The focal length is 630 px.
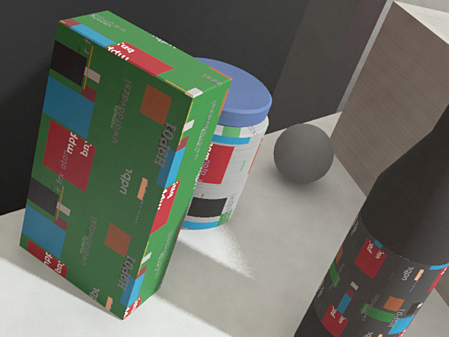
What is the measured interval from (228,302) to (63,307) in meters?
0.12

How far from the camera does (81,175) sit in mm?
378

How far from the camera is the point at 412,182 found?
1.125 feet

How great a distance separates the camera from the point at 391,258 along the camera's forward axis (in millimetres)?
355

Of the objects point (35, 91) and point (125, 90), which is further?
point (35, 91)

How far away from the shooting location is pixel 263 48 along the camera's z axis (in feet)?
4.00

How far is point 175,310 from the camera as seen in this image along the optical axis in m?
0.43

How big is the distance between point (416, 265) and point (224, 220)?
190 mm

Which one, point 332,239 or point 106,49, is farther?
point 332,239

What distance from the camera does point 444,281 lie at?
530 mm

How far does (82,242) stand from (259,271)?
15.0cm

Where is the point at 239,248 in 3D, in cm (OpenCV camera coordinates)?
(1.2, 6.4, 50.3)

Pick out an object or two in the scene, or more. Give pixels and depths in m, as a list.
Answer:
- ball (303, 153): 0.576 m

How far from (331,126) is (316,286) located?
295 millimetres

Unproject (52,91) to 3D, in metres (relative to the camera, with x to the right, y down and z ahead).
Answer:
(-0.100, -0.045, 0.366)

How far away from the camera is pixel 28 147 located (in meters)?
0.92

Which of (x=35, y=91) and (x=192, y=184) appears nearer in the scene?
(x=192, y=184)

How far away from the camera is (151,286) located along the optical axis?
0.42 meters
